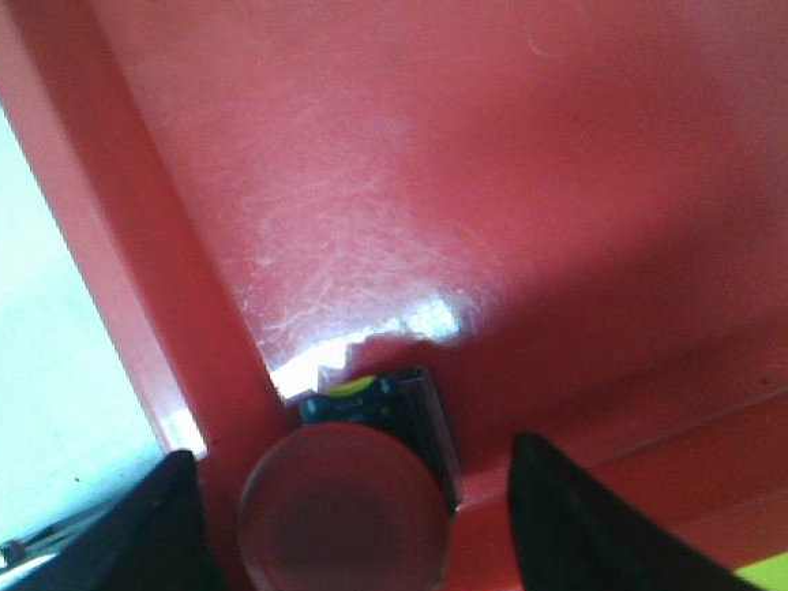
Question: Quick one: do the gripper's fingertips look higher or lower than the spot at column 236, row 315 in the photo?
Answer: lower

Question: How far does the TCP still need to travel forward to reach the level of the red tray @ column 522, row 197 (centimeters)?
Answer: 8.2

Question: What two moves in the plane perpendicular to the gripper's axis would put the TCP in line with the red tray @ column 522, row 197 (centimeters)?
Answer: right 4.3 and up 3.6

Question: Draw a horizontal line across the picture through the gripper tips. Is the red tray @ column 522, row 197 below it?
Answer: no

